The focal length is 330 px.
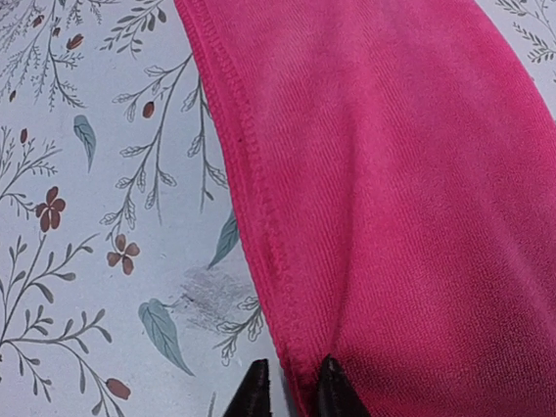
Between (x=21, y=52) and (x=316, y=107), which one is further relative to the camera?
(x=21, y=52)

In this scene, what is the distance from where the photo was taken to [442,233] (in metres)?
0.107

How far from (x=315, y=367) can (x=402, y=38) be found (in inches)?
5.38

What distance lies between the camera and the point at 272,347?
0.110 m

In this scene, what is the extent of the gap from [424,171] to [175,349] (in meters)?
0.112

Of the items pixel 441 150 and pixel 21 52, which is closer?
pixel 441 150

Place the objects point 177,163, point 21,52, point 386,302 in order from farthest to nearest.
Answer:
point 21,52 → point 177,163 → point 386,302

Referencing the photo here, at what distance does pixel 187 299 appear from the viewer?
115 mm

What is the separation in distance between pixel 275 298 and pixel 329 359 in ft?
0.094

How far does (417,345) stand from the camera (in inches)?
3.87

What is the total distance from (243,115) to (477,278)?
0.343 feet

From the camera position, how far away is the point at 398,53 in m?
0.125

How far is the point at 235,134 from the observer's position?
0.400 ft

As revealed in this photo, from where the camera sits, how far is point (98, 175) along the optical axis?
129 mm

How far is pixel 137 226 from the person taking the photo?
0.123 metres

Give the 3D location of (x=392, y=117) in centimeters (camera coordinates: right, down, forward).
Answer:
(4.3, -3.4, 11.8)

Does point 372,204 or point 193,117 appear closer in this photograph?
point 372,204

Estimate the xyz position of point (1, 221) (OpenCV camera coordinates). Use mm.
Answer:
(-140, 8, 128)

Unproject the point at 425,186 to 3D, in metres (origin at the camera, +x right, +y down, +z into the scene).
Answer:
(0.053, -0.008, 0.111)

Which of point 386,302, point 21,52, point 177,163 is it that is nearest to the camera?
point 386,302

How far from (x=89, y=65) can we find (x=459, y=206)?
0.603 ft

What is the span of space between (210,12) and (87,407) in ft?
0.609

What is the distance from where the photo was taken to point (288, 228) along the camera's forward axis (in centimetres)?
11.0
